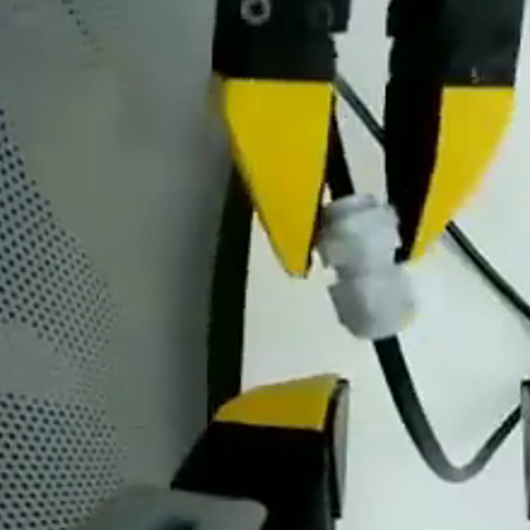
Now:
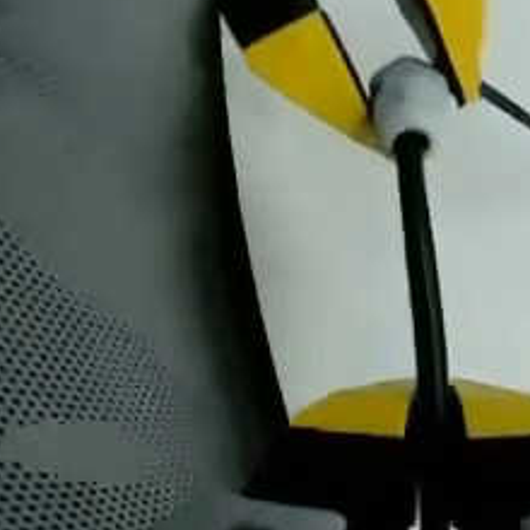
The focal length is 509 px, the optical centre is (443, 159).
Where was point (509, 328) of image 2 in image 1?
[449, 407]
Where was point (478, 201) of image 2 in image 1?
[458, 289]
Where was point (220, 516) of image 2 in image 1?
on the gripper
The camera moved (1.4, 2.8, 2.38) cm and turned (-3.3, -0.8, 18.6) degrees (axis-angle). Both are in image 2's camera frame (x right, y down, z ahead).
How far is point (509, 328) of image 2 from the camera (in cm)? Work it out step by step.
Match in image 1: (449, 407)
Lens distortion: too large to triangulate
Depth ≈ 22.1 cm
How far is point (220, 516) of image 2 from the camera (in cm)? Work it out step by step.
Match in image 1: it moves with the camera, so can't triangulate
Depth ≈ 5.0 cm
